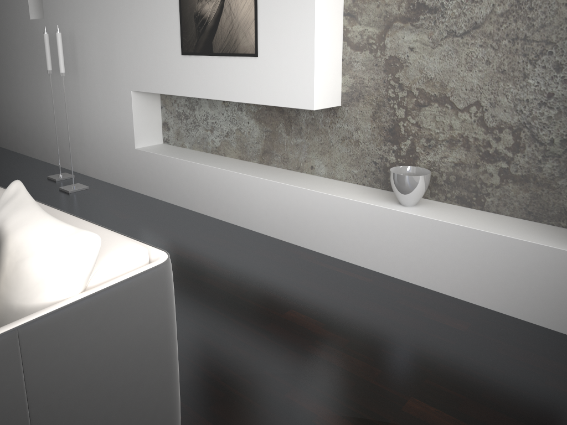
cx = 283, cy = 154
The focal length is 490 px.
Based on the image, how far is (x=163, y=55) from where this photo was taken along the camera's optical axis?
11.9 ft

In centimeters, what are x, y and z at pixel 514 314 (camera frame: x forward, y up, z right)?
(228, -75, 108)

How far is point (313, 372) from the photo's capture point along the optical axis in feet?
6.24

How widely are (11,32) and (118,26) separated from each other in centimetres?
207

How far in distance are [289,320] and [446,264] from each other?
0.84 m

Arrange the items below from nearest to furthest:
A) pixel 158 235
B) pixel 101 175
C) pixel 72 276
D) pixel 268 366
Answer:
pixel 72 276 < pixel 268 366 < pixel 158 235 < pixel 101 175

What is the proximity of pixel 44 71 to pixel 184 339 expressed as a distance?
3.80 metres

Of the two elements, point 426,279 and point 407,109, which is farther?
point 407,109

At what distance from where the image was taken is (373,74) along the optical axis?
2.85 m

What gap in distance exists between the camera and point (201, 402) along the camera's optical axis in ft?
5.72

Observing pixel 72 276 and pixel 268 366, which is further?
pixel 268 366

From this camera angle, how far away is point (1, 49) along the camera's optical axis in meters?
5.51

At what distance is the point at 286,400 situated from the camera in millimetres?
1749

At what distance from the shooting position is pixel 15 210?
4.41 ft

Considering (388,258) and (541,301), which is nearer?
(541,301)

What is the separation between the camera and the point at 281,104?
298 centimetres

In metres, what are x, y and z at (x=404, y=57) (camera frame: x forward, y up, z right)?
(2.71, 0.54, 0.67)

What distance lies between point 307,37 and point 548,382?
6.52ft

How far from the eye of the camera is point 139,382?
1327mm

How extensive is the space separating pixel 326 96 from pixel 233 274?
116 centimetres

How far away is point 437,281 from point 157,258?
1.65 meters

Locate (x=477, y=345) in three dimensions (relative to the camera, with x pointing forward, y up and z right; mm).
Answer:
(2072, -812, 823)

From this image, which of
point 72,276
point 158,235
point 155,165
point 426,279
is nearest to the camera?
point 72,276
